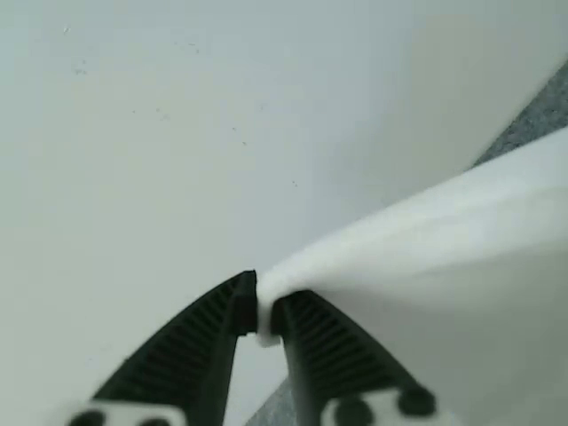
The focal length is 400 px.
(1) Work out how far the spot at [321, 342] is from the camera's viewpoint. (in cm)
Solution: 9.8cm
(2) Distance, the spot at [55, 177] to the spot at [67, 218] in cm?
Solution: 3.2cm
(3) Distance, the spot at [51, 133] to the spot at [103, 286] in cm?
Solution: 12.5cm
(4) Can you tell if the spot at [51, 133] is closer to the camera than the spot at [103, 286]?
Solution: yes
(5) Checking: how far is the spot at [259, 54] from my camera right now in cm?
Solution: 27.1cm
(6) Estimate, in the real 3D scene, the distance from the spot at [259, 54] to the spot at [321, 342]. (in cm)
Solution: 22.3cm
